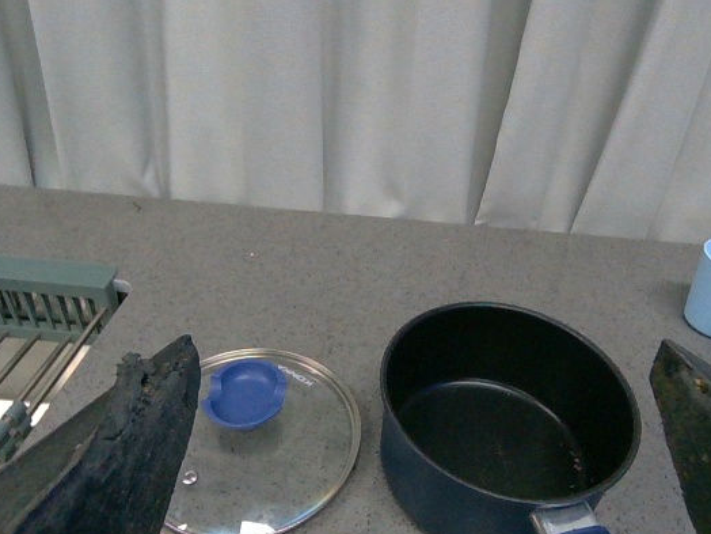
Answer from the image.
nearer item, the spot at (49, 495) vs the spot at (316, 432) - The spot at (49, 495)
camera-to-spot at (102, 315) distance - 58.2 centimeters
distance the spot at (49, 495) to the spot at (102, 315) - 56.9 centimeters
